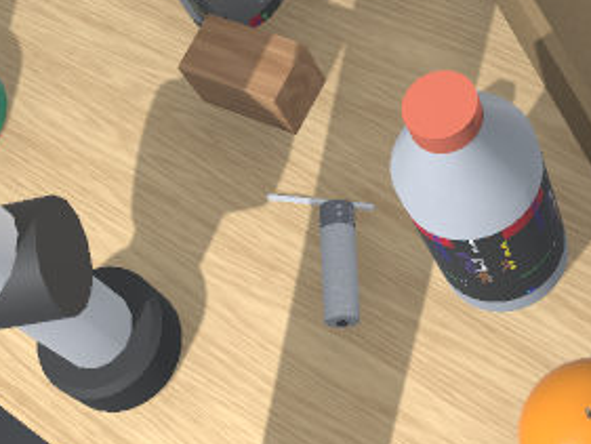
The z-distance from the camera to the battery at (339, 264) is 64.6 centimetres.
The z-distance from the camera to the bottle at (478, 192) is 52.2 centimetres.
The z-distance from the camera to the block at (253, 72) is 68.2 centimetres.
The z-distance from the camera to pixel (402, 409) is 62.4 centimetres.
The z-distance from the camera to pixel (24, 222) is 54.8 centimetres.
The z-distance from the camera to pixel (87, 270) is 58.8 centimetres.
